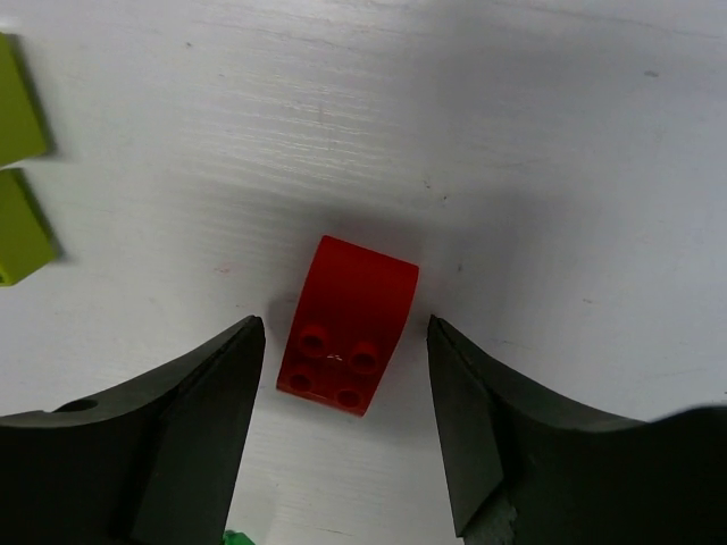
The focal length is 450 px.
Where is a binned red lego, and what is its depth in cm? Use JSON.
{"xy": [357, 295], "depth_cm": 13.0}
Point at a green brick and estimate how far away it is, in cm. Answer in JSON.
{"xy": [26, 249], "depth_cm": 14.1}
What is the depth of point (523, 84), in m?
0.11
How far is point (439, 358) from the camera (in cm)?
12.6
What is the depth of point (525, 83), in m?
0.11
